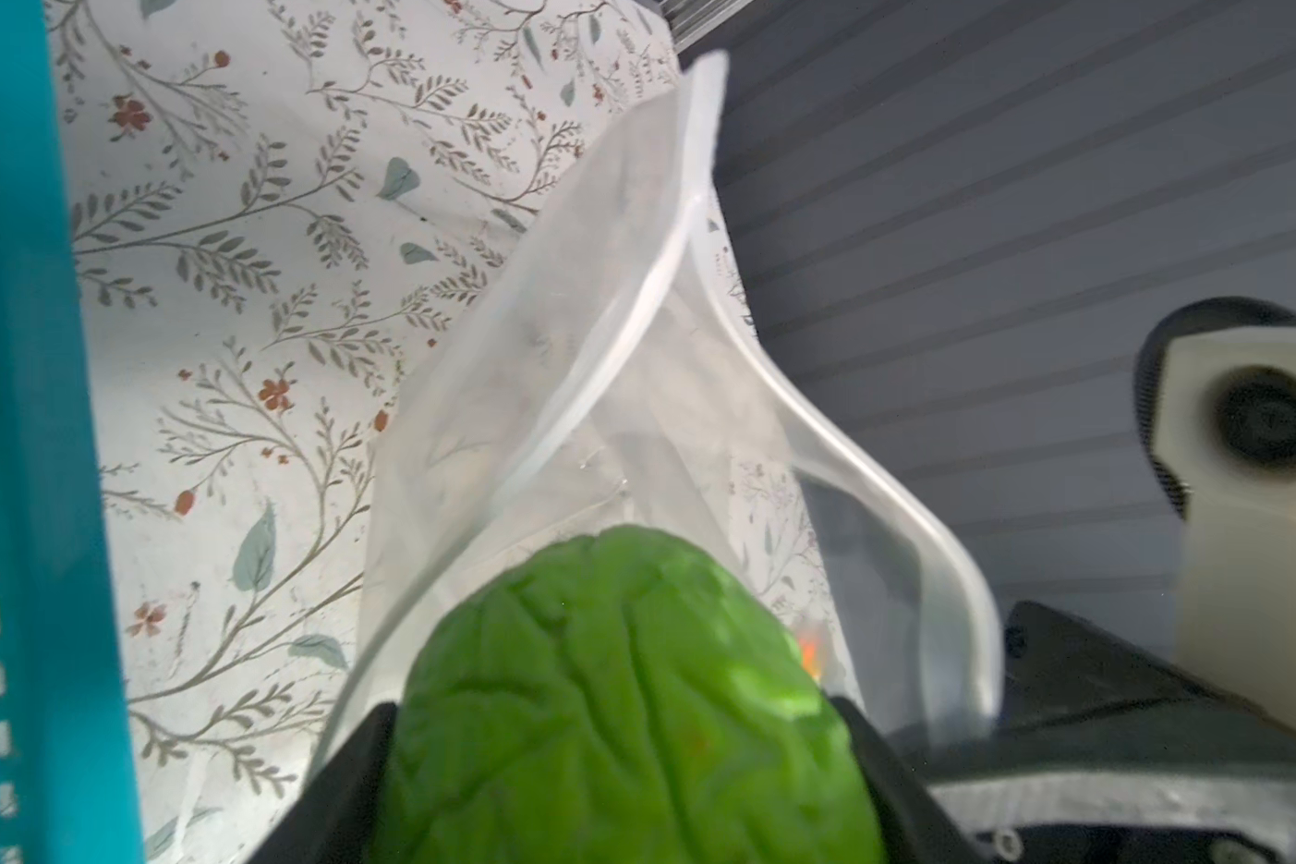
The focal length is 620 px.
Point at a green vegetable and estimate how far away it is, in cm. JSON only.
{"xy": [622, 774], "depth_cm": 6.3}
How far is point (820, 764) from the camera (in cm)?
6.8
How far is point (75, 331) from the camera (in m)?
0.13
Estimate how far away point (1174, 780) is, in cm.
10.4
